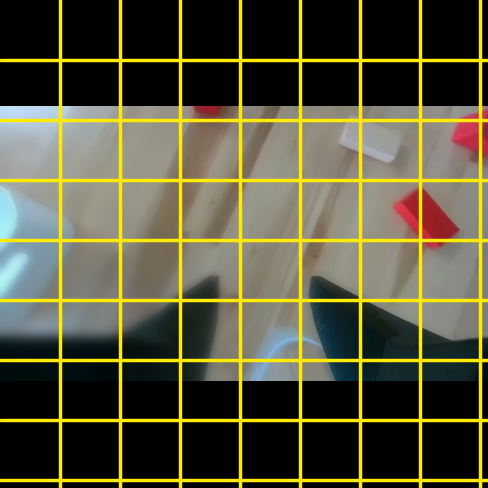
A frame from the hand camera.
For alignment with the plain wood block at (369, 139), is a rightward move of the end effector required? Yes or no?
yes
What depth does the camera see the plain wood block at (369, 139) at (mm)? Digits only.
265
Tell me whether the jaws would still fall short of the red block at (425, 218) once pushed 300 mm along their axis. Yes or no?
no
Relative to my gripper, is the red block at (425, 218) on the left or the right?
right
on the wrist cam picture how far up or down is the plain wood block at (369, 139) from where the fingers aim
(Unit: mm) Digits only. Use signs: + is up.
+72
